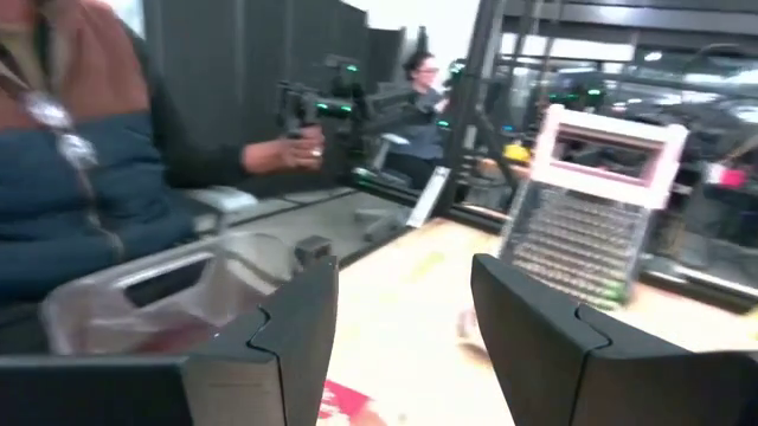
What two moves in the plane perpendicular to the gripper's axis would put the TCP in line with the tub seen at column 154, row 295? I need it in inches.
Left 6.7 inches, then down 3.9 inches
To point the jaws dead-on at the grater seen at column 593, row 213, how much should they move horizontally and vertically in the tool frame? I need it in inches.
Right 7.2 inches, then down 2.6 inches
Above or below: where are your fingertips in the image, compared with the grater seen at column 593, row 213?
Below
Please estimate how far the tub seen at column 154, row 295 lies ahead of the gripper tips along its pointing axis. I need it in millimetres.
Approximately 142 millimetres
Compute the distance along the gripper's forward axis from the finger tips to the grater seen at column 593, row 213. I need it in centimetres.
Approximately 22.3 centimetres
